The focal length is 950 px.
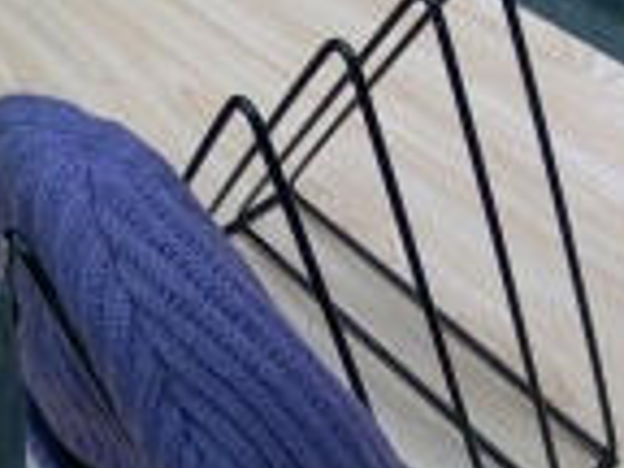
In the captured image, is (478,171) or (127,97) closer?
(478,171)

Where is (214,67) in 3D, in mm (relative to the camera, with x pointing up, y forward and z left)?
(88, 503, 51)

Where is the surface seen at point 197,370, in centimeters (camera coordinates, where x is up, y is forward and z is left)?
(-2.9, 20.2, 2.5)

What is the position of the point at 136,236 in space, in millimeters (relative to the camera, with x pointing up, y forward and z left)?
(-1, 201, 37)

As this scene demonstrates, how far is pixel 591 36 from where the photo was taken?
4.741 ft

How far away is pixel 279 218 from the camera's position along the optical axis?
43.5cm

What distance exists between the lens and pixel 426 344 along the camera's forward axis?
0.39 metres

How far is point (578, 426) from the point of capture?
363 mm

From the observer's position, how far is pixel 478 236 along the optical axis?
0.43m

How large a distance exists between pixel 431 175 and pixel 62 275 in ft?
0.91

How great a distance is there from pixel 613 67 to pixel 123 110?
0.26 meters

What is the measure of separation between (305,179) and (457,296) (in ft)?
0.31

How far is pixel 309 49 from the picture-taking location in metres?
0.51

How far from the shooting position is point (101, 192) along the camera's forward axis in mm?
203

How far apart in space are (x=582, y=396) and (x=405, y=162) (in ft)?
0.47

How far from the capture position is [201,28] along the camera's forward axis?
524 millimetres

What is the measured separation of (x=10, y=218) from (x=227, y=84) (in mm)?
289

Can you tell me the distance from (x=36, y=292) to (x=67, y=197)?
0.107 ft

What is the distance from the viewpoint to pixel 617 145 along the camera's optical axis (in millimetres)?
468
